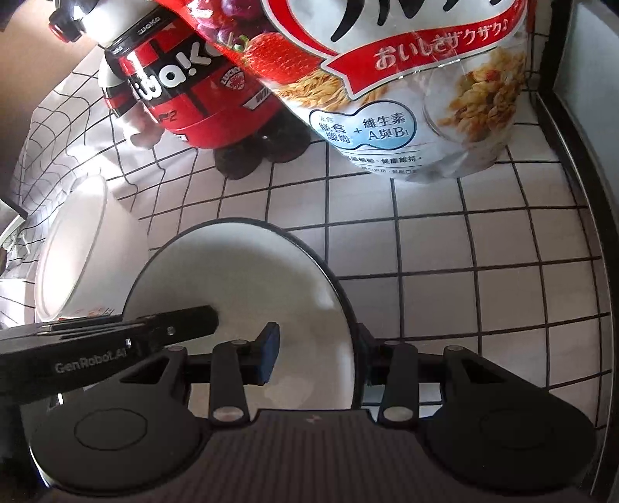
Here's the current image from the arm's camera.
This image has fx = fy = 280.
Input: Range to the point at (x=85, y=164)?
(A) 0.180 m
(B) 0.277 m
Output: B
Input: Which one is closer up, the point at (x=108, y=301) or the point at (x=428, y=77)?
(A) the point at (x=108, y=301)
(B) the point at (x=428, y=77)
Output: B
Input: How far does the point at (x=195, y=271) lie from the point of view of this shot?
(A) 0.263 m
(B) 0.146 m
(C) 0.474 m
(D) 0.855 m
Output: B
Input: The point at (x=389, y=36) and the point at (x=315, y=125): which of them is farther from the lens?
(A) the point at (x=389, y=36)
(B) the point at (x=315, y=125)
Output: B
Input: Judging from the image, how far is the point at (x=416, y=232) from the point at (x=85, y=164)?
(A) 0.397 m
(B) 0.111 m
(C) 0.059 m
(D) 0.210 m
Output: A
